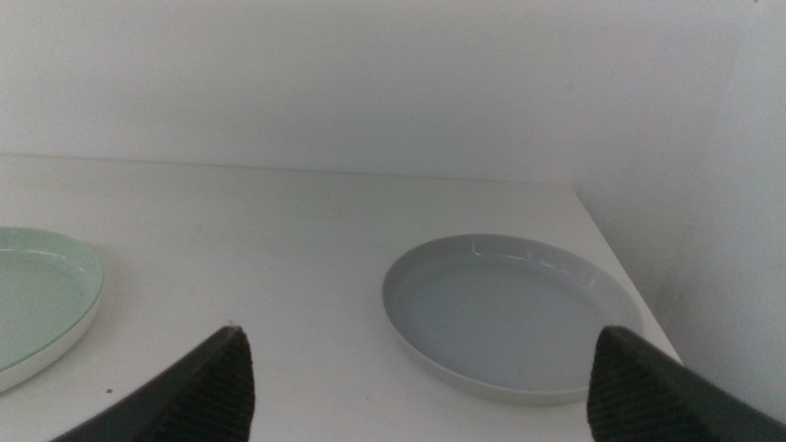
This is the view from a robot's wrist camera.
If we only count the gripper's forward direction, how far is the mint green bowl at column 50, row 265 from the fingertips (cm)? 28.6
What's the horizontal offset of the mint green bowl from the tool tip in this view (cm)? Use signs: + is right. -26.9
